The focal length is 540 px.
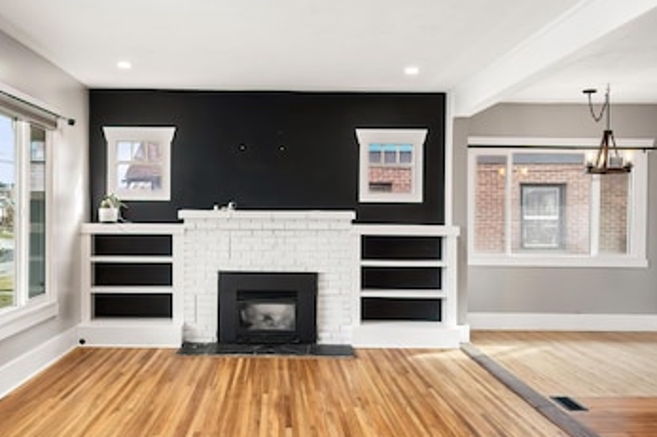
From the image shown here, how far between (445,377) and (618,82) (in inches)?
137

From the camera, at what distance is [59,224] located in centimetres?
485

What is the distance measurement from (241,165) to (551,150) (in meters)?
3.73

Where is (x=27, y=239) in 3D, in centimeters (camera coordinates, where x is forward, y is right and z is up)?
(432, -254, -17)

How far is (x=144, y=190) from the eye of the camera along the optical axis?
5.78 metres

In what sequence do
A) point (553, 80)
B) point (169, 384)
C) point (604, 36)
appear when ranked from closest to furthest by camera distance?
1. point (604, 36)
2. point (169, 384)
3. point (553, 80)

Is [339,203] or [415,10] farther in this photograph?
[339,203]

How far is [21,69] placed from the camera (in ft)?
13.3

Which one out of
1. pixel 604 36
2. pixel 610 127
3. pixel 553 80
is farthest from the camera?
pixel 610 127

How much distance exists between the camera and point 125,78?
17.1 ft

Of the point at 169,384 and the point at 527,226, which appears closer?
the point at 169,384

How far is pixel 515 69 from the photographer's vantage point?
4480 millimetres

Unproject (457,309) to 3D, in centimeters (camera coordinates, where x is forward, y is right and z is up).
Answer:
(597, 134, -97)

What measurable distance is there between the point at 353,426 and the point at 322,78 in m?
3.33

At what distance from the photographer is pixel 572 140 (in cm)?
676

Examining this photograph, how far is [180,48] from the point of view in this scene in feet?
14.0

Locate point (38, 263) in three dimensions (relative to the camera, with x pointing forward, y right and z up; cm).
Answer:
(458, -259, -40)

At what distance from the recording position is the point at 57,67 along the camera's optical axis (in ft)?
15.6

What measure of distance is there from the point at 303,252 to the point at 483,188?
2576mm

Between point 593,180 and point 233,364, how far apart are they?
489cm

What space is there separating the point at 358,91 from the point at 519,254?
2826mm

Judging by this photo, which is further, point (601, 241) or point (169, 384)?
point (601, 241)

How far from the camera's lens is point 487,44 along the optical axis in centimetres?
434
